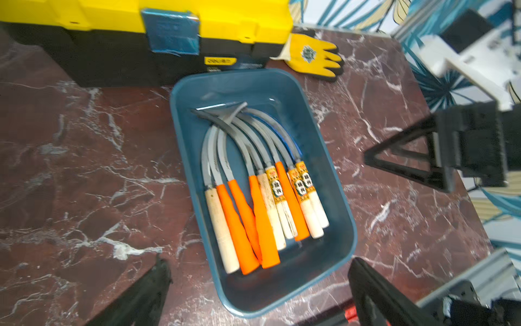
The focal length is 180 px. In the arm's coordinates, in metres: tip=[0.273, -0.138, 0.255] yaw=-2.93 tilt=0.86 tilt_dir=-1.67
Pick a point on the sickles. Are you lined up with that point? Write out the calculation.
Sickles: at (262, 197)
Going straight down, the gripper lands at: (214, 242)
Offset right in the image ≈ 0.082 m
Offset up in the image ≈ 0.070 m
Image right, in the arm's axes = (cos(yaw), sin(yaw)) = (cos(-2.93), sin(-2.93)) = (-0.978, -0.210)
Image up, in the arm's axes = (-sin(yaw), cos(yaw)) = (0.210, -0.978)
Move = offset right × image right + offset up × image up = 0.082 × (-0.978, -0.210) + 0.070 × (0.210, -0.978) = (-0.065, -0.086) m
Target = tip + move = (0.273, -0.138) + (-0.065, -0.086) = (0.208, -0.224) m
Distance to move = √((-0.065)² + (-0.086)²) = 0.108 m
Lined up (within 0.02 m)? 0.108 ≥ 0.02, so no
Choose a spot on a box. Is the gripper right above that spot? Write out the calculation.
Box: at (254, 87)
Going straight down, the gripper lands at: (214, 242)
Offset right in the image ≈ 0.057 m
Offset up in the image ≈ 0.279 m
Image right, in the arm's axes = (cos(yaw), sin(yaw)) = (cos(-2.93), sin(-2.93)) = (-0.978, -0.210)
Image up, in the arm's axes = (-sin(yaw), cos(yaw)) = (0.210, -0.978)
Move = offset right × image right + offset up × image up = 0.057 × (-0.978, -0.210) + 0.279 × (0.210, -0.978) = (0.003, -0.285) m
Target = tip + move = (0.273, -0.138) + (0.003, -0.285) = (0.276, -0.423) m
Distance to move = √(0.003² + (-0.285)²) = 0.285 m
Lined up (within 0.02 m)? 0.285 ≥ 0.02, so no
